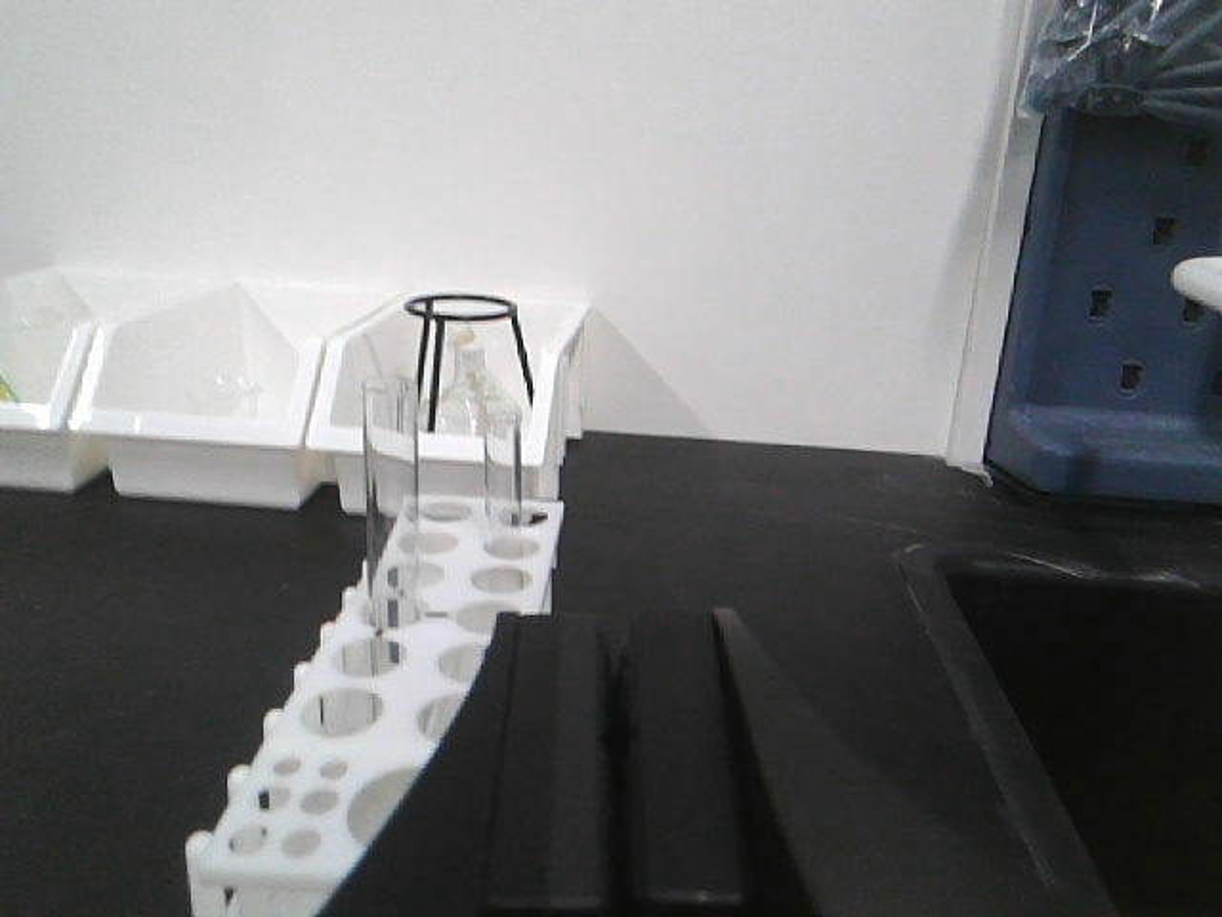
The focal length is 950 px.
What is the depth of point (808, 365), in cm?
80.4
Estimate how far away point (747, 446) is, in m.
0.816
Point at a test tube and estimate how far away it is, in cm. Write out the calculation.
Pixel: (392, 453)
Edge pixels: (389, 377), (392, 625)
Size in the image = √((392 - 389)² + (625 - 377)²) = 248 px
Actual size ≈ 8.5 cm
Depth = focal length · actual size / size in the image = 950 · 8.5 / 248 = 32.6 cm
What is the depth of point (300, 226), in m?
0.808
